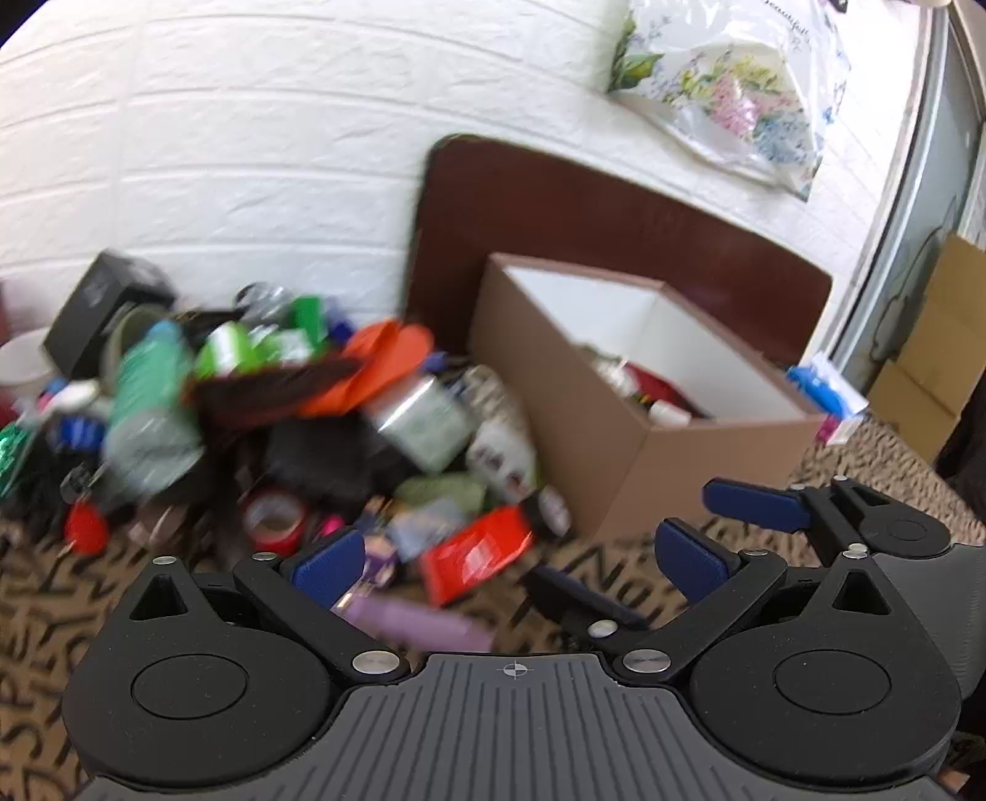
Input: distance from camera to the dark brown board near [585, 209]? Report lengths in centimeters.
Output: 49.8cm, roughly.
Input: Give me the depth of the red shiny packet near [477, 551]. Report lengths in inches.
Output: Looks like 11.6in.
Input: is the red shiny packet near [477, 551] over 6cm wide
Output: no
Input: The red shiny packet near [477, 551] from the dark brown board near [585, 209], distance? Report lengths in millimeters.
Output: It's about 406mm.
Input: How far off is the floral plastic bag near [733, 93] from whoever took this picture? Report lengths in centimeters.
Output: 43.1cm, roughly.
